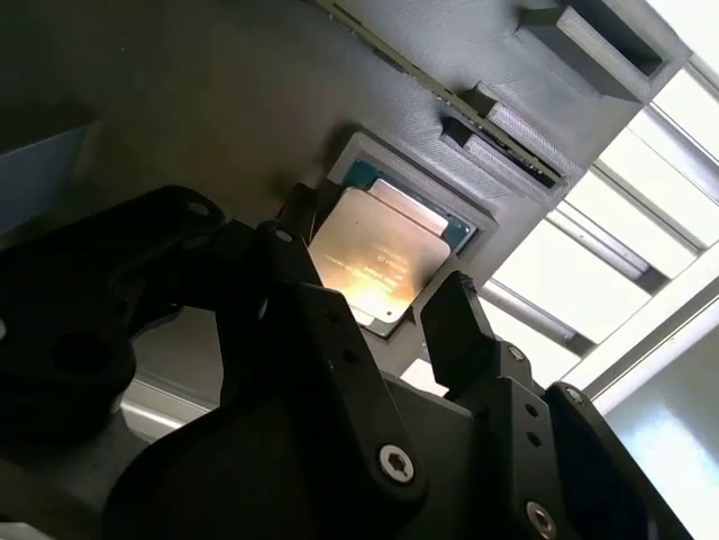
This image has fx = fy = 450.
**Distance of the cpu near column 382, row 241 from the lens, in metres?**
About 0.144 m from the camera.

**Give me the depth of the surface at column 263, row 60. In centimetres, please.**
13.1 cm from the camera.

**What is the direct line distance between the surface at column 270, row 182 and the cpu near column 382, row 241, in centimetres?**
That's roughly 4.3 cm.

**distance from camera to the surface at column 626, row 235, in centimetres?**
It's 17.2 cm away.

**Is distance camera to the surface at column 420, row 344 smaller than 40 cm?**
yes

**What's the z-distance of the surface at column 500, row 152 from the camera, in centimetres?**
It's 12.5 cm away.

